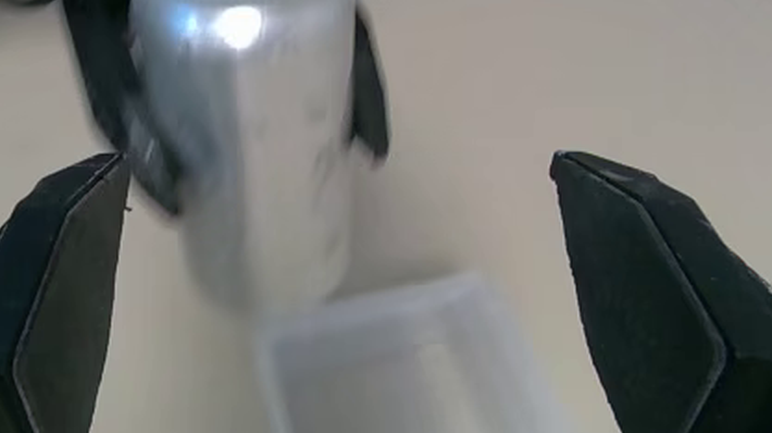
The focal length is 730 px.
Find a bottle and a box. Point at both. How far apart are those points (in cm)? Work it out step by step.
Bottle: at (241, 98), depth ~ 16.7 cm
Box: at (398, 387), depth ~ 30.9 cm
Gap in the image plane ~ 13.0 cm
Depth gap = 30.9 - 16.7 = 14.2 cm
Distance = sqrt(gap in the image plane**2 + depth gap**2) = sqrt(13.0**2 + 14.2**2) = 19.3 cm
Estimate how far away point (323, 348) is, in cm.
31.7
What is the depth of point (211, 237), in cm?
20.2
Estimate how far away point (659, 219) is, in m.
0.095
